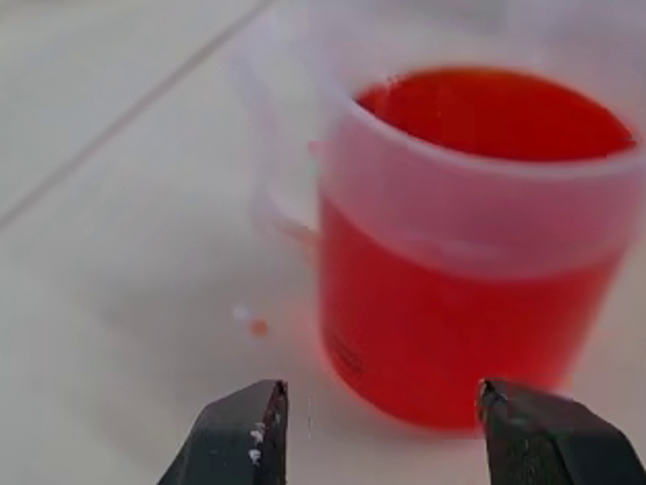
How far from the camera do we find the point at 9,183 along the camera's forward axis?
314mm

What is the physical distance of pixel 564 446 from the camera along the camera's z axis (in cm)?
7.5

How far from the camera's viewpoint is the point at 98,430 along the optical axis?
23.6cm

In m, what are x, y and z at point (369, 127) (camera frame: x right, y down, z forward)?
(0.010, -0.026, 0.190)

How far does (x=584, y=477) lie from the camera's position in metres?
0.07

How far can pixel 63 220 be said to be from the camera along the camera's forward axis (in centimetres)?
30.1

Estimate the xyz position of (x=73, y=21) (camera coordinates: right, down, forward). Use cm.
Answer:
(-11.6, -10.2, 39.0)

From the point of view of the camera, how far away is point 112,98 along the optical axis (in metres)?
0.35

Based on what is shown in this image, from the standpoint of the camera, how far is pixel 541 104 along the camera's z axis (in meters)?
0.23

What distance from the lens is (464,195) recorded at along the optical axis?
0.18m

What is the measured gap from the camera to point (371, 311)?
0.22 metres

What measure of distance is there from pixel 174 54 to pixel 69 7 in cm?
6.6

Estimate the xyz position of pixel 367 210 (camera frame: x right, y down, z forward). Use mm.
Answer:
(11, -7, 199)
